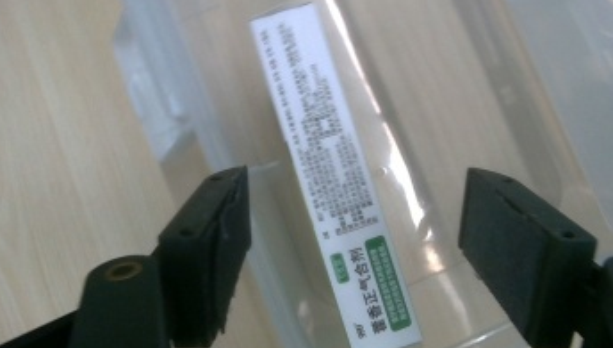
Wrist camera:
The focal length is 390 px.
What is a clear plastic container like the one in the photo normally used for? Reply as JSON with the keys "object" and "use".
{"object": "clear plastic container", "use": "holding and storing items"}
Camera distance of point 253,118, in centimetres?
25.1 centimetres
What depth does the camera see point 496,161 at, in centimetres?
24.7 centimetres
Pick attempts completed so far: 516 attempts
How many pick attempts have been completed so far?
516 attempts
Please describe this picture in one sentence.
A long white box with green panels and printed Chinese text lies in a clear plastic container on a light wooden surface, with two dark gripper fingers in the foreground.
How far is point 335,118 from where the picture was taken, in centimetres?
15.3 centimetres
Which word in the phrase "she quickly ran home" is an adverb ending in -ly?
Quickly
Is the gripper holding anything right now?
No, nothing is between its fingers
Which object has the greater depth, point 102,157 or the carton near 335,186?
point 102,157
